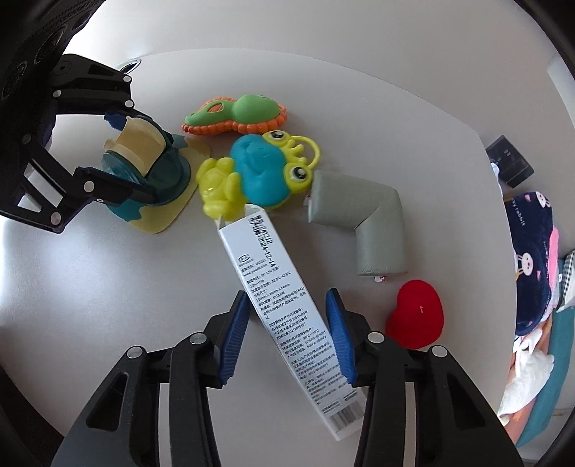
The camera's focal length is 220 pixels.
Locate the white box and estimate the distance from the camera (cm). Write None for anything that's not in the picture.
[284, 309], 10.7 cm

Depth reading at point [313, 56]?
The depth is 21.4 cm.

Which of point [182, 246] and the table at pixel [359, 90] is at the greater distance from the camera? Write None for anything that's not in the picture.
The table at pixel [359, 90].

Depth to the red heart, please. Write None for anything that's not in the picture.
Maybe 11.9 cm.

